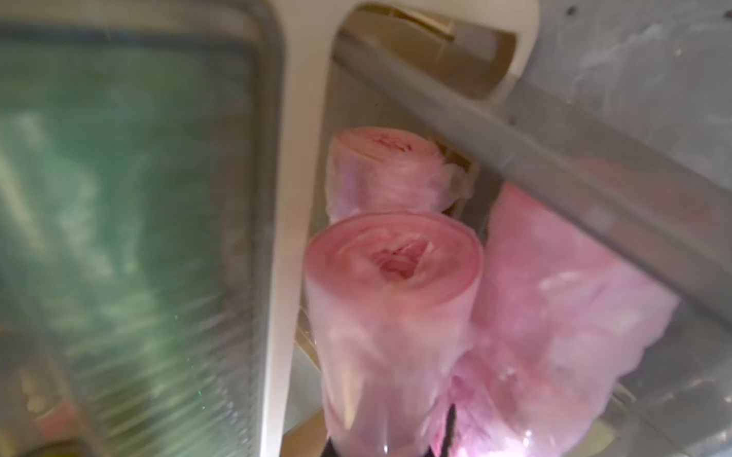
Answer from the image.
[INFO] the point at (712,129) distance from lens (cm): 8.7
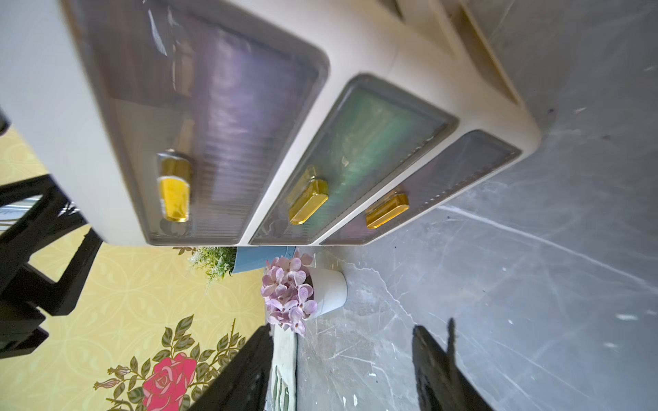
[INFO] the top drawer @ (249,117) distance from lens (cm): 9.4
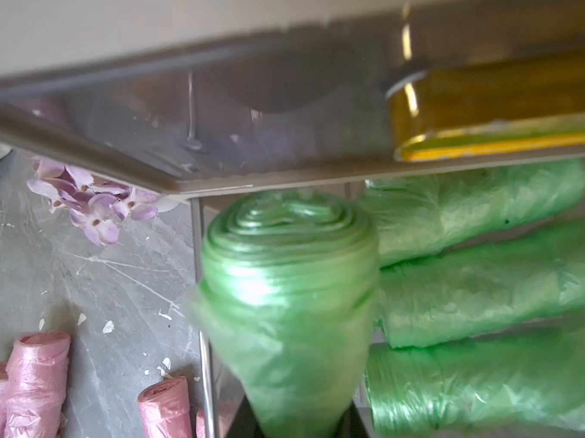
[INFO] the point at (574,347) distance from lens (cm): 11.8
